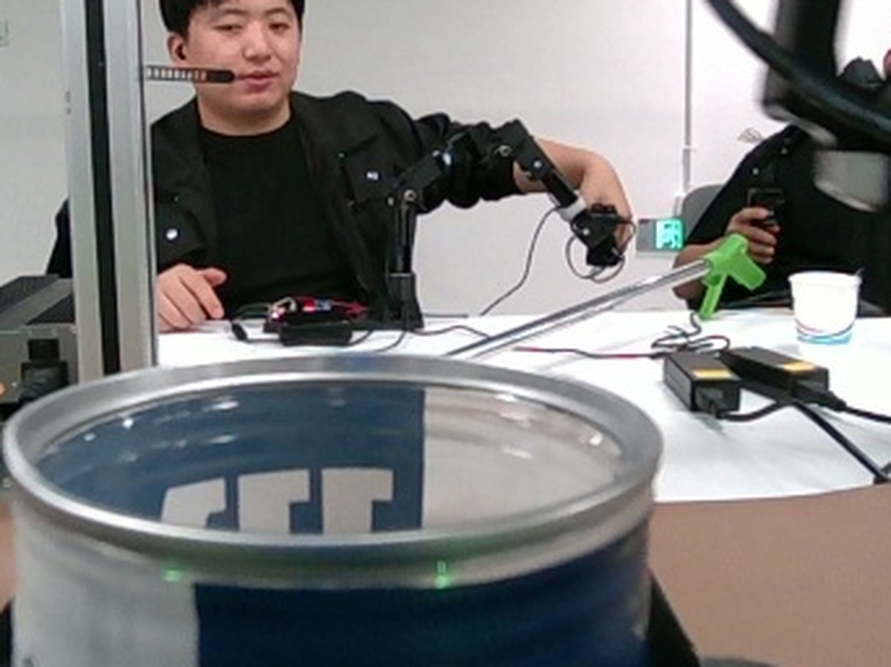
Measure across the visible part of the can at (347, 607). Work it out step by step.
Real size ≈ 6.8 cm
Endpoints: (14, 607), (647, 607)
Size in pixels = 647 - 14 = 633 px
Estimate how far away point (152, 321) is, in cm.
58.4
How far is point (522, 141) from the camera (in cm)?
159.9
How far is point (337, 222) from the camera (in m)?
1.565
